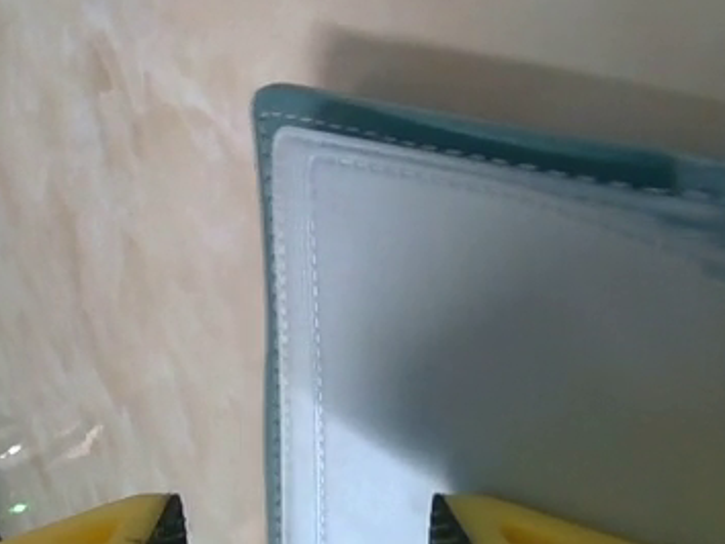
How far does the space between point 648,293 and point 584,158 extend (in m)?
0.013

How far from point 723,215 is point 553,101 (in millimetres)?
23

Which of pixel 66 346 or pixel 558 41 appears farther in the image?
pixel 66 346

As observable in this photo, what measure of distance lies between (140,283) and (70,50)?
57mm

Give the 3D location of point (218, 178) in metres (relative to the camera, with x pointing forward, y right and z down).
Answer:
(0.140, -0.025, -0.016)

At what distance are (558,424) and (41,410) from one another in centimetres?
22.1

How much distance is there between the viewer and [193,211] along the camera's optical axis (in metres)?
0.150

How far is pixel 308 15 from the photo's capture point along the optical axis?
111mm

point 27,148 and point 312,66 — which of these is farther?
point 27,148

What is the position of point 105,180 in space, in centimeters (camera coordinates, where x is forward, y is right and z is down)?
(18.0, -5.9, -2.1)

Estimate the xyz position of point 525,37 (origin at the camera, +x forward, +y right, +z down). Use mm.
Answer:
(84, 17, -25)

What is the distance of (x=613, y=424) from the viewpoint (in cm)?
7.9

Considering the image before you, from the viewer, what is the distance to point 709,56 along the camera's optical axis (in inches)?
2.77

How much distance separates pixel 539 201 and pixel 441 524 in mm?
37

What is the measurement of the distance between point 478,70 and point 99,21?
0.106 metres

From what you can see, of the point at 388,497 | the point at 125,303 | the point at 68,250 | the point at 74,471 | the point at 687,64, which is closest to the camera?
the point at 687,64

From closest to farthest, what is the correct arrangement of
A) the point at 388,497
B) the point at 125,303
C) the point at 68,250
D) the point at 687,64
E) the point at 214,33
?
the point at 687,64 < the point at 388,497 < the point at 214,33 < the point at 125,303 < the point at 68,250

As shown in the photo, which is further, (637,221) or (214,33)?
(214,33)

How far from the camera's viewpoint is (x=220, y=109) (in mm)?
134

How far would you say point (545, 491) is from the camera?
8.7 centimetres

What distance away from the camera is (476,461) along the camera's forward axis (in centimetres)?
9.3

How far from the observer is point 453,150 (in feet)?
0.280

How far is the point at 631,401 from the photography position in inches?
3.05
